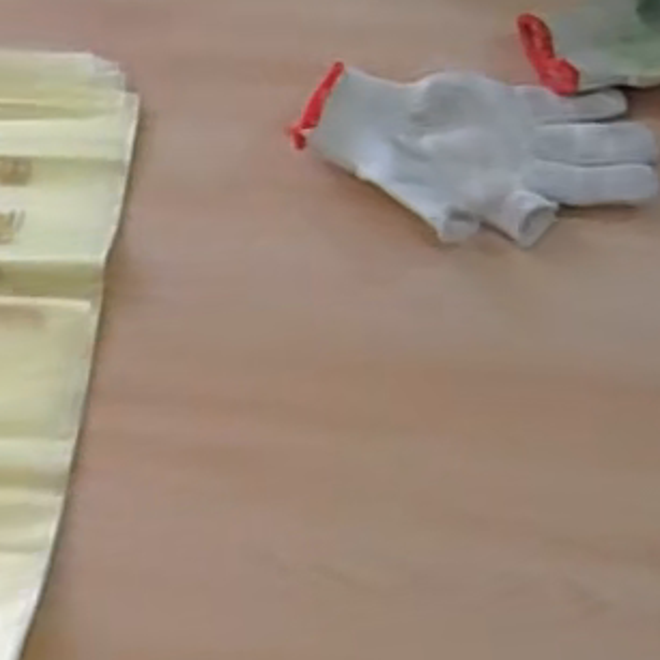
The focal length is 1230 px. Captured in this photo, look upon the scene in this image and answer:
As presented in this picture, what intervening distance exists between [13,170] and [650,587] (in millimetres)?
398

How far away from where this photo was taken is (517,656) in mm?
583

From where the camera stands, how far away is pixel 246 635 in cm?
60.0

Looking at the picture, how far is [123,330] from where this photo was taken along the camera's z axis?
2.106ft

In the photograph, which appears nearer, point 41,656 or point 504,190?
point 41,656

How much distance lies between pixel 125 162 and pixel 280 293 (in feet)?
0.389

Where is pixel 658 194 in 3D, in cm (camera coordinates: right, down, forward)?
(17.8, -7.3, 65.4)

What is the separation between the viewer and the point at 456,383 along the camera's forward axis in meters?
0.632

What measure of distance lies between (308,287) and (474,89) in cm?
14.7

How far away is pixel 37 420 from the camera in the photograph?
624mm

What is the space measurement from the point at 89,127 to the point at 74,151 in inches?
0.65

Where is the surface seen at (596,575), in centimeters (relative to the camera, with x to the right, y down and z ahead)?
(12.8, 11.7, 59.4)

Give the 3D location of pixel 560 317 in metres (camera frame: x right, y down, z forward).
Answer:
(0.122, -0.007, 0.647)

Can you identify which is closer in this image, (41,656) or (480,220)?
(41,656)

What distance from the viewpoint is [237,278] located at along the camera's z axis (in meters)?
0.653

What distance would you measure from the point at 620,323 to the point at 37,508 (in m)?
0.308

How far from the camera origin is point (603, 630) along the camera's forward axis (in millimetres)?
580

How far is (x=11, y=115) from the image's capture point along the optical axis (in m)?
0.695

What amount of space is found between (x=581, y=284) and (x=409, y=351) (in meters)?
0.100

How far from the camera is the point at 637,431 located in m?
0.623
